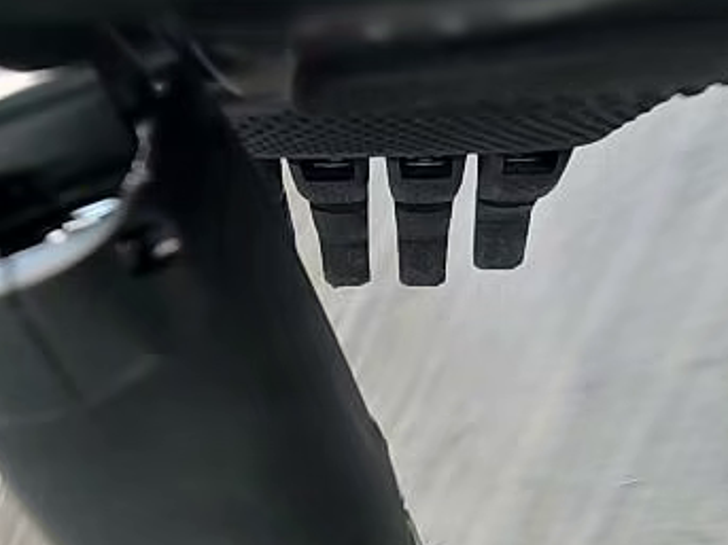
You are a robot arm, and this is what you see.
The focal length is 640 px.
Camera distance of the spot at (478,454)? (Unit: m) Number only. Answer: 0.692
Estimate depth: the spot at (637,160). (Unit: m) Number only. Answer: 0.660
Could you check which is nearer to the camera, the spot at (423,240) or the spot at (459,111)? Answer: spot at (459,111)
